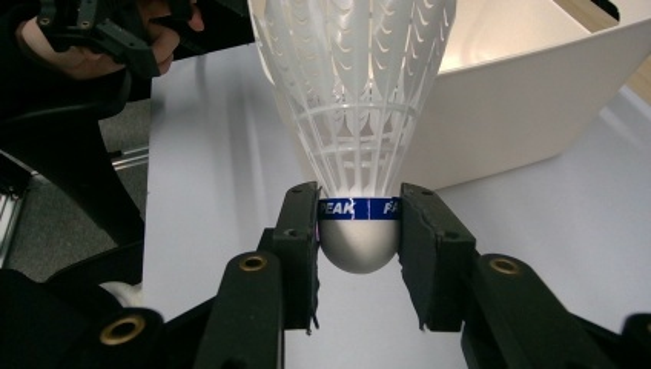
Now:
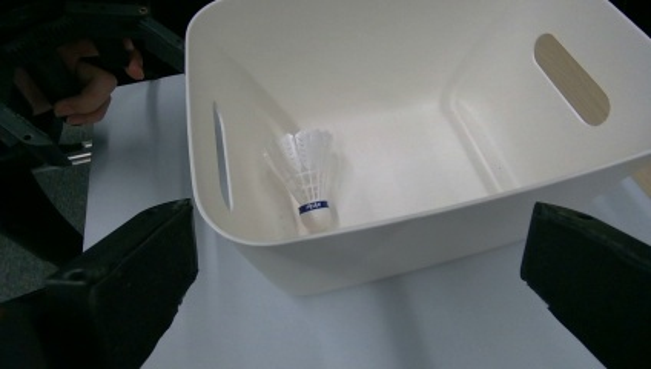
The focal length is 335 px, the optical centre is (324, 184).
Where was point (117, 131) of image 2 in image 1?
[172, 95]
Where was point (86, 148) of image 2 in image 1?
[125, 155]
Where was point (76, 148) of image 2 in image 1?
[115, 155]
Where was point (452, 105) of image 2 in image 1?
[471, 57]
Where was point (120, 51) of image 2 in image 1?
[185, 6]
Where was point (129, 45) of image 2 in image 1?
[194, 0]
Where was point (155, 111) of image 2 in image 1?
[204, 79]
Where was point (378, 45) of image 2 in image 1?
out of view
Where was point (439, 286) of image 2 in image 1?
[469, 203]
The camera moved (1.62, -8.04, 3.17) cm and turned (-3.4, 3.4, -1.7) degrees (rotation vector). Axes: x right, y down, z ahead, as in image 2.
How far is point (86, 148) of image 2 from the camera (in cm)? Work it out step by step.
Match in image 1: (125, 155)
Lens distortion: small
With the camera's turn undone = (125, 155) rotated by (3.4, -3.4, 1.7) degrees = (97, 127)
Disparity in y = 127 - 148 = -21 px
Pixels from centre = 127 - 184 = -57 px
Depth = (focal length * move down - pixels from centre * move ahead) / disparity = (335 * (-8.04) - (-57) * 3.17) / (-21) = (-2693.4 - (-180.69)) / (-21) = -2512.71 / (-21) = 119.7 cm
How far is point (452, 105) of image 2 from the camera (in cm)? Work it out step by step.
Match in image 1: (471, 57)
Lens distortion: small
With the camera's turn undone = (471, 57) rotated by (3.4, -3.4, 1.7) degrees = (455, 41)
Disparity in y = 41 - 105 = -64 px
Pixels from centre = 41 - 184 = -143 px
Depth = (focal length * move down - pixels from centre * move ahead) / disparity = (335 * (-8.04) - (-143) * 3.17) / (-64) = (-2693.4 - (-453.31)) / (-64) = -2240.09 / (-64) = 35.0 cm
